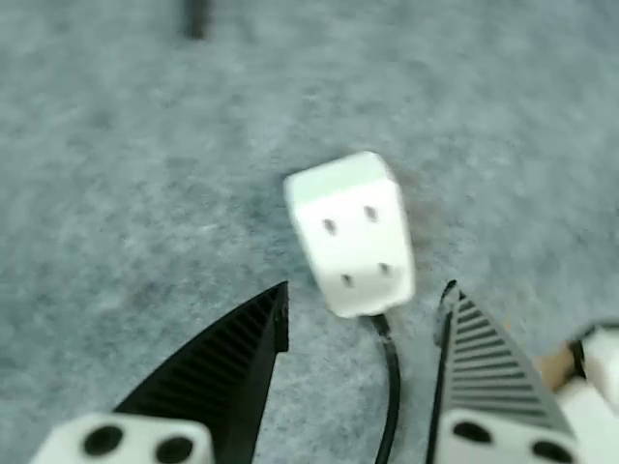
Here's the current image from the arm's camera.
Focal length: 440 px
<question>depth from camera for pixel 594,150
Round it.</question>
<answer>6 in</answer>
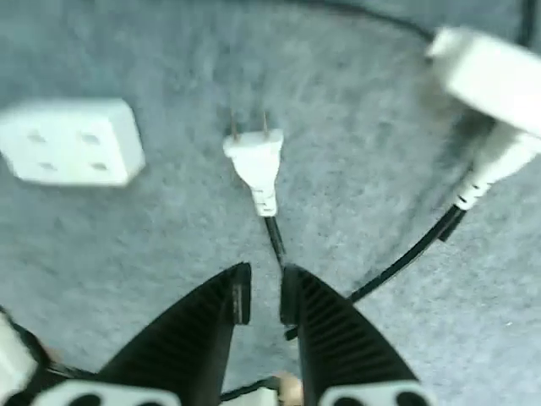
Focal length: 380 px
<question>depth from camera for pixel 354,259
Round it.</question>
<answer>8 in</answer>
